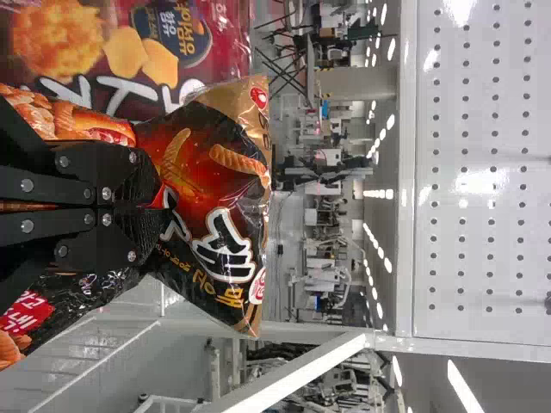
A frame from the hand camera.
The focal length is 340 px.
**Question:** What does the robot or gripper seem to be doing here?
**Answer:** It seems to be picking up or placing a snack bag at a white shelf.

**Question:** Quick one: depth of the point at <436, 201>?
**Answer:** I'd estimate 31.3 cm.

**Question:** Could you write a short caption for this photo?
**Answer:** A black gripper reaches toward glossy snack bags on a white shelf, with a cluttered room in the background.

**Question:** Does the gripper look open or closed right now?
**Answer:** The gripper looks closed, with its fingers together against a snack bag.

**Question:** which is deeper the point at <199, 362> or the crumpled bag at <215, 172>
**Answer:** The more distant is the point at <199, 362>.

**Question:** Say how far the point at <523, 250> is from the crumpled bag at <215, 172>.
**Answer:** Around 28.6 cm.

